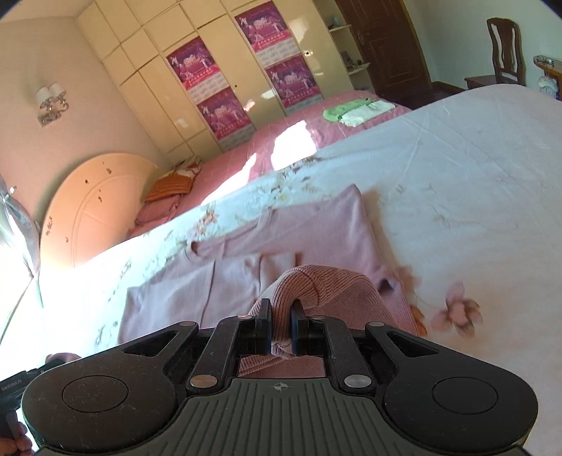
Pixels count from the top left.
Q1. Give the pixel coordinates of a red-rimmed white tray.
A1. No red-rimmed white tray in view, so I can't say.

Q2. Is the pink bedcover @ (281, 154) nearer to the camera than point (189, 81), or the other way round?
A2. The pink bedcover @ (281, 154), I think.

